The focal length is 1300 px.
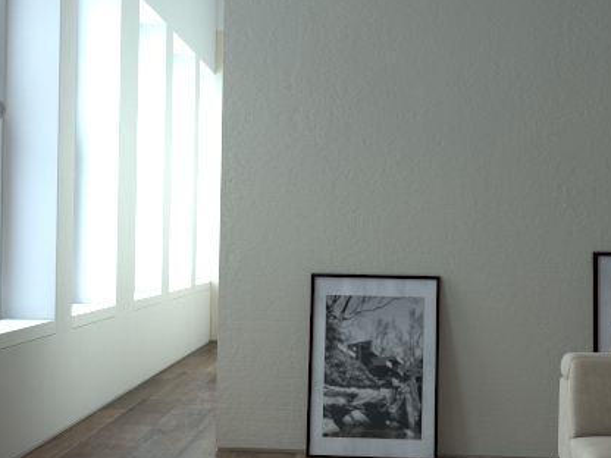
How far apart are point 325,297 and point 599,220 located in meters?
1.53

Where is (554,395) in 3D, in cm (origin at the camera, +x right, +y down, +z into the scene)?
(135, 90, 705)

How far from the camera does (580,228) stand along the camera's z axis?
7045 mm

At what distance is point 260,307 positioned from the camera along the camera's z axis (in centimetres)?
713

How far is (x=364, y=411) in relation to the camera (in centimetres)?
696

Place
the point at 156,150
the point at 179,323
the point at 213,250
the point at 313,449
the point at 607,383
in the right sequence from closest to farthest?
the point at 607,383
the point at 313,449
the point at 156,150
the point at 179,323
the point at 213,250

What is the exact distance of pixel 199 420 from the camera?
27.1 ft

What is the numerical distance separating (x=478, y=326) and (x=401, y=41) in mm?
1598

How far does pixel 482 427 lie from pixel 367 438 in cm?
64

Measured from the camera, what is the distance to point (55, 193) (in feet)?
24.6

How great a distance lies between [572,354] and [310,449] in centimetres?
180

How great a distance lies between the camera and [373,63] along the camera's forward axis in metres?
7.11

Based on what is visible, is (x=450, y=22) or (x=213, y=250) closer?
(x=450, y=22)

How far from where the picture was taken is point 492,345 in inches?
278

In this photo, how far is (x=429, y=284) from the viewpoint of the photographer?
278 inches

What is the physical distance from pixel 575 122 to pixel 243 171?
1810mm

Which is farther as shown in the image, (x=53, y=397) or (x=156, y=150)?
(x=156, y=150)

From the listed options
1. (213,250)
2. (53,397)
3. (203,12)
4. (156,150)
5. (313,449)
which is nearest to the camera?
(313,449)

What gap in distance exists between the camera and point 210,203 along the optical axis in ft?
48.1

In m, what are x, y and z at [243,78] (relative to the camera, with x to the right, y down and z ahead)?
(-0.34, -0.82, 7.15)

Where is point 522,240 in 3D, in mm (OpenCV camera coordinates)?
(1169, 61, 7060)

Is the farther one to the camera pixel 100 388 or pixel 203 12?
pixel 203 12

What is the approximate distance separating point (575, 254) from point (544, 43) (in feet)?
3.77
